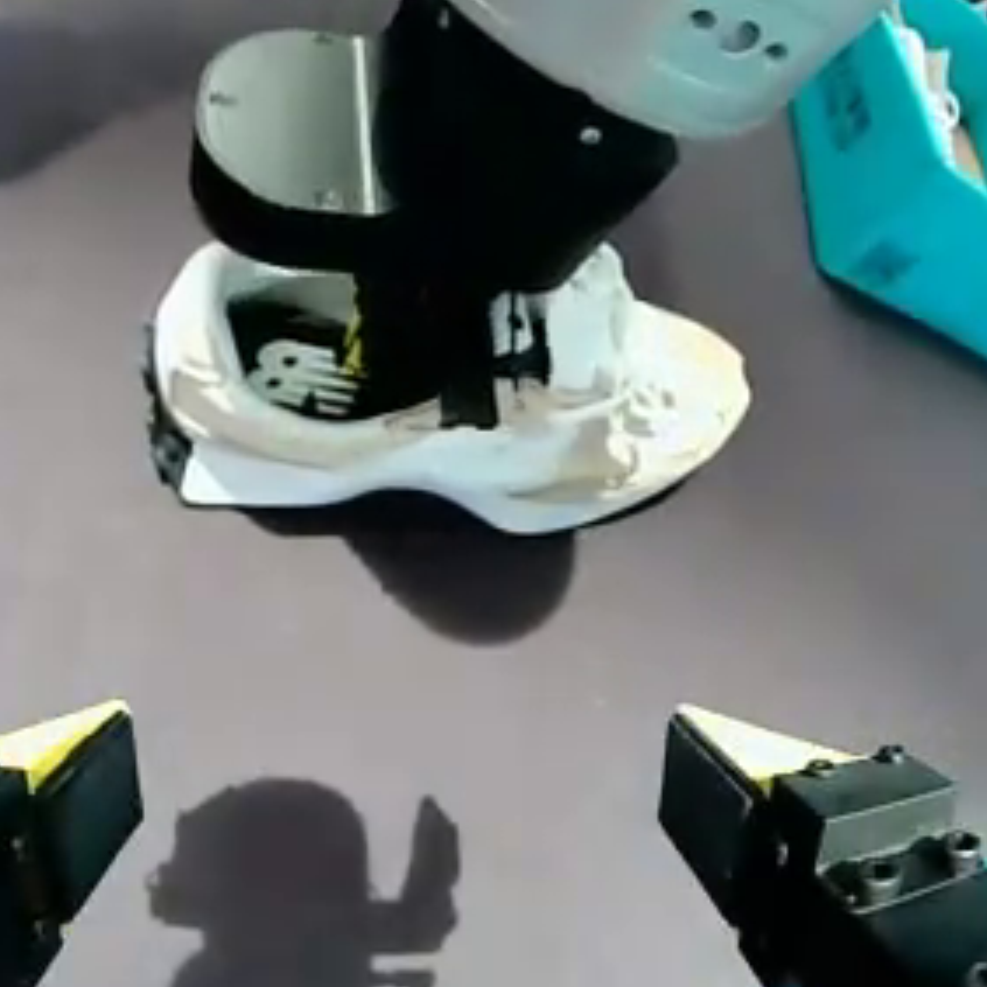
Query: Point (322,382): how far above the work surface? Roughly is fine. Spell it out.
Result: Five centimetres.
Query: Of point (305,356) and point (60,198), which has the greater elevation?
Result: Point (305,356).
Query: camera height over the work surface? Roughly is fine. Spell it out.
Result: Thirty-three centimetres.
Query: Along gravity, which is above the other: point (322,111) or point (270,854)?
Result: Point (322,111).
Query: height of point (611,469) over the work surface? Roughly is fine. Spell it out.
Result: Five centimetres.
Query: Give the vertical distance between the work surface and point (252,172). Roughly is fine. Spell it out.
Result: Nineteen centimetres.
